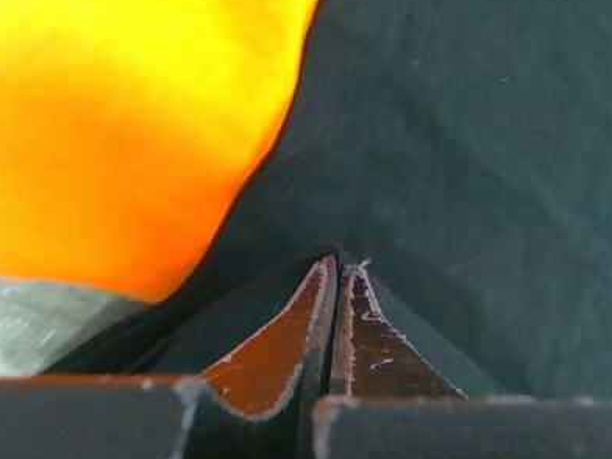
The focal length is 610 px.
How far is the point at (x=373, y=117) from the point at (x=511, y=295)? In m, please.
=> About 0.12 m apart.
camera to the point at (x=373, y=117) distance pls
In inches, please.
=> About 10 in.
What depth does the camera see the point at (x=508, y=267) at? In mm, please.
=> About 296 mm from the camera.
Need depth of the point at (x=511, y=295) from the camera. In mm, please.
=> Roughly 300 mm.
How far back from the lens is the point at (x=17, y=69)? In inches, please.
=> I'd estimate 5 in.
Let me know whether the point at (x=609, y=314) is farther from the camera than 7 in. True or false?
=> True
